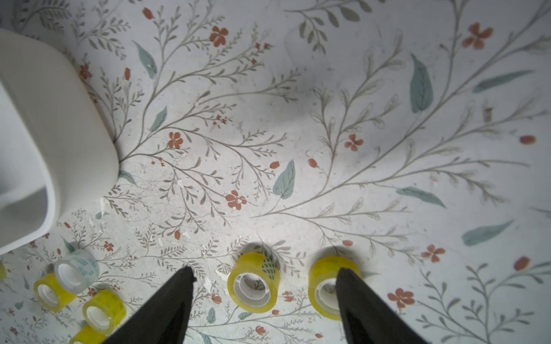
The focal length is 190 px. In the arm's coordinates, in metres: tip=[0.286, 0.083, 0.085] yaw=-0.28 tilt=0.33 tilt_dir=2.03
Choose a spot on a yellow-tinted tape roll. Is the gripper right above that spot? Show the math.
Yellow-tinted tape roll: pixel (251, 283)
Spot straight below the gripper: (289, 209)
Offset right in the picture ≈ -0.038 m
Offset up in the picture ≈ -0.082 m
Picture right, in the arm's axes = (cos(yaw), sin(yaw)) = (cos(-0.28), sin(-0.28)) = (0.961, -0.276)
Picture up, in the arm's axes = (-sin(yaw), cos(yaw)) = (0.276, 0.961)
Move = offset right × picture right + offset up × picture up = -0.038 × (0.961, -0.276) + (-0.082) × (0.276, 0.961) = (-0.059, -0.068) m
New position = tip + move = (0.286, 0.083) + (-0.059, -0.068) = (0.227, 0.015) m
Length of the move = √((-0.059)² + (-0.068)²) = 0.090 m
Lined up (within 0.02 m)? 0.090 ≥ 0.02, so no
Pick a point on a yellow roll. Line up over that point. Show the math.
Yellow roll: pixel (104, 311)
Spot straight below the gripper: (289, 209)
Offset right in the picture ≈ -0.225 m
Offset up in the picture ≈ -0.144 m
Picture right, in the arm's axes = (cos(yaw), sin(yaw)) = (cos(-0.28), sin(-0.28)) = (0.961, -0.276)
Picture up, in the arm's axes = (-sin(yaw), cos(yaw)) = (0.276, 0.961)
Move = offset right × picture right + offset up × picture up = -0.225 × (0.961, -0.276) + (-0.144) × (0.276, 0.961) = (-0.256, -0.076) m
New position = tip + move = (0.286, 0.083) + (-0.256, -0.076) = (0.030, 0.007) m
Length of the move = √((-0.256)² + (-0.076)²) = 0.267 m
Lined up to begin with (within 0.02 m)? 0.267 ≥ 0.02, so no
